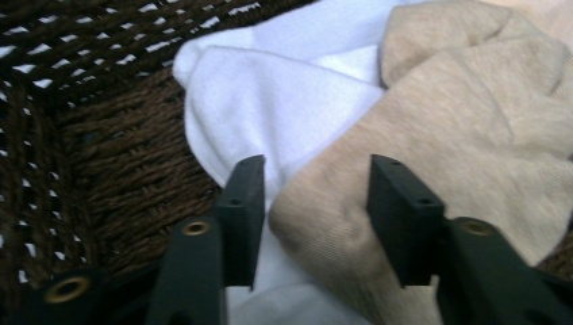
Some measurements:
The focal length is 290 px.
pixel (415, 203) observed depth (m) = 0.066
pixel (449, 233) observed depth (m) = 0.065
pixel (514, 94) observed depth (m) = 0.130
pixel (292, 195) observed depth (m) = 0.100
pixel (222, 92) observed depth (m) = 0.126
